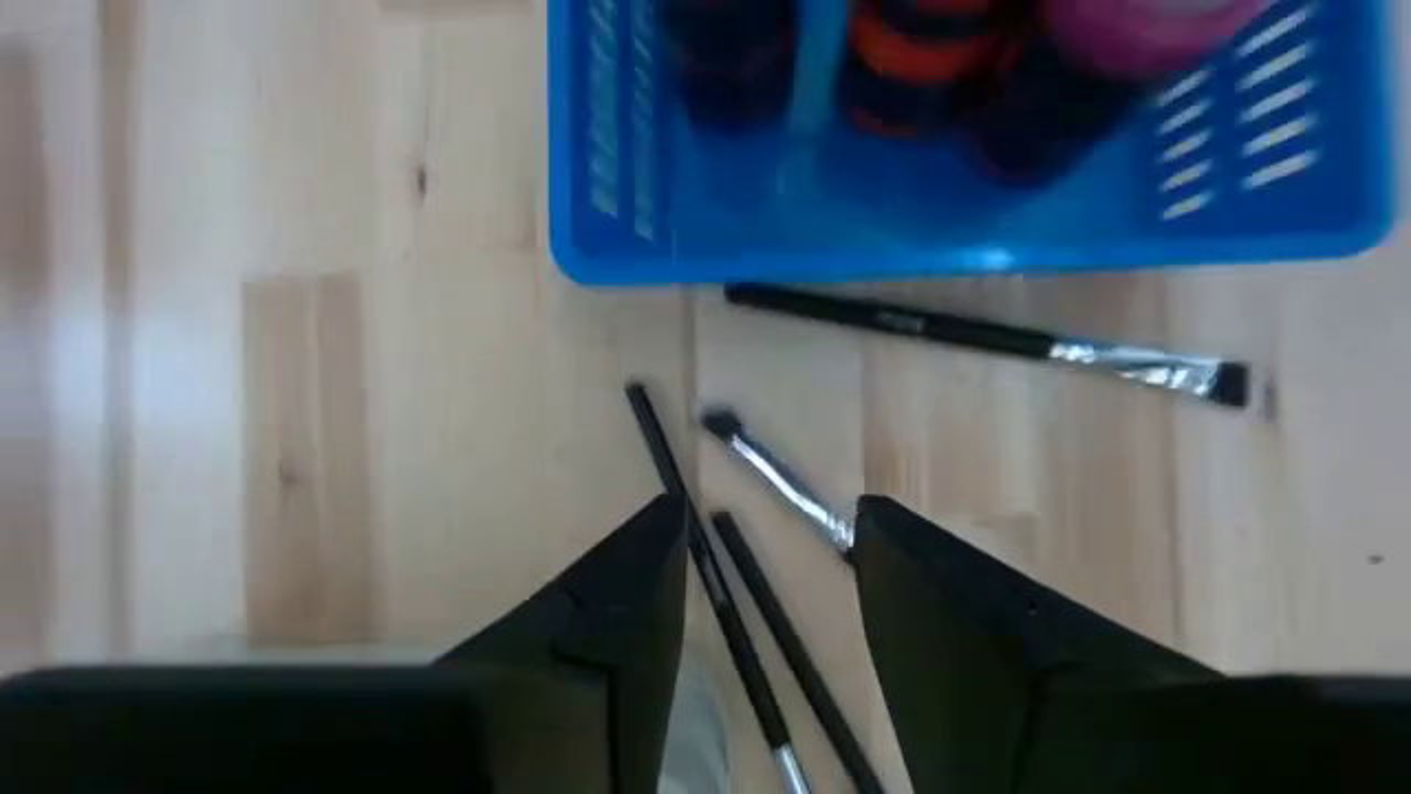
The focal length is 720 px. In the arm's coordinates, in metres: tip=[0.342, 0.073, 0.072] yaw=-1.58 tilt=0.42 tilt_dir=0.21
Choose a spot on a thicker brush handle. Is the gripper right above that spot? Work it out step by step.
Thicker brush handle: at (854, 312)
Spot straight below the gripper: (777, 487)
Offset right in the picture ≈ 0.021 m
Offset up in the picture ≈ 0.046 m
Picture right, in the arm's axes = (cos(yaw), sin(yaw)) = (cos(-1.58), sin(-1.58)) = (-0.009, -1.000)
Picture up, in the arm's axes = (-sin(yaw), cos(yaw)) = (1.000, -0.009)
Move = offset right · picture right + offset up · picture up = 0.021 · (-0.009, -1.000) + 0.046 · (1.000, -0.009) = (0.046, -0.021) m
Goal = tip + move = (0.342, 0.073) + (0.046, -0.021) = (0.388, 0.052) m
Length of the move = √(0.046² + (-0.021)²) = 0.051 m
Lined up (within 0.02 m)? 0.051 ≥ 0.02, so no
